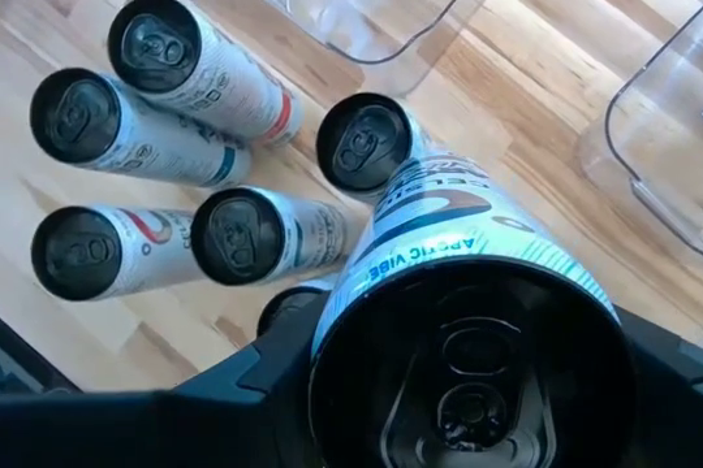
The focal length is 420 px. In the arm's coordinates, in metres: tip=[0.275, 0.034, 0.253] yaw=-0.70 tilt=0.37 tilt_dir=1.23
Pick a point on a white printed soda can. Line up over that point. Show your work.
White printed soda can: pixel (471, 324)
Spot straight below the gripper: (454, 305)
Offset right in the picture: about 0.004 m
Offset up in the picture: about 0.005 m (measured parallel to the ground, though from here the point appears below the landing spot)
Picture right, in the arm's axes = (cos(yaw), sin(yaw)) = (cos(-0.70), sin(-0.70)) = (0.765, -0.644)
Picture up, in the arm's axes = (-sin(yaw), cos(yaw)) = (0.644, 0.765)
Move = offset right * picture right + offset up * picture up = 0.004 * (0.765, -0.644) + 0.005 * (0.644, 0.765) = (0.006, 0.001) m
New position = tip + move = (0.275, 0.034) + (0.006, 0.001) = (0.281, 0.035) m
Distance to move = sqrt(0.006^2 + 0.001^2) = 0.006 m
Lined up to begin with (within 0.02 m)? 0.006 < 0.02, so yes
